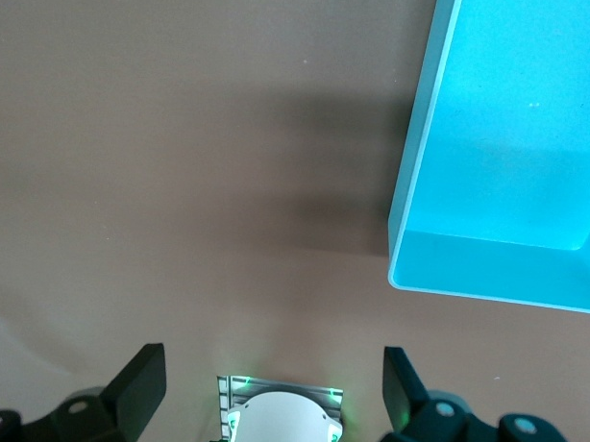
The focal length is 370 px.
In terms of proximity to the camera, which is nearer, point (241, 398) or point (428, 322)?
point (428, 322)

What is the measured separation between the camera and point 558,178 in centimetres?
37.5

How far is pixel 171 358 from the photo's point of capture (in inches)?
22.51

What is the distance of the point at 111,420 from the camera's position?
0.11m

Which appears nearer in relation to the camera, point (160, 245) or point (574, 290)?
point (574, 290)

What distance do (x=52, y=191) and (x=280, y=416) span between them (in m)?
0.43

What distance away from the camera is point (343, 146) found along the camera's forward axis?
0.39m

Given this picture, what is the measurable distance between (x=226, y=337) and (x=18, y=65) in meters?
0.41

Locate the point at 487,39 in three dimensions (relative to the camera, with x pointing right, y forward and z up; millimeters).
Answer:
(173, 327, 163)

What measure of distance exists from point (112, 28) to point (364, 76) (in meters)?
0.25

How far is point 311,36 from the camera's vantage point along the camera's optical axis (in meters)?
0.34

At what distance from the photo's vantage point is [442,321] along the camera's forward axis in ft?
1.57

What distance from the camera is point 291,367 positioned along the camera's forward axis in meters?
0.55

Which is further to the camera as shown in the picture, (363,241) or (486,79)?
(363,241)

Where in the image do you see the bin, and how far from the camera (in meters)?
[511, 134], 0.361 meters

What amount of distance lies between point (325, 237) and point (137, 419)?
13.01 inches

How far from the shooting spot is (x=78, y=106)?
399 millimetres

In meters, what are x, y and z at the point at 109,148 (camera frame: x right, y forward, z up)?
(-0.208, 0.418, 0.081)
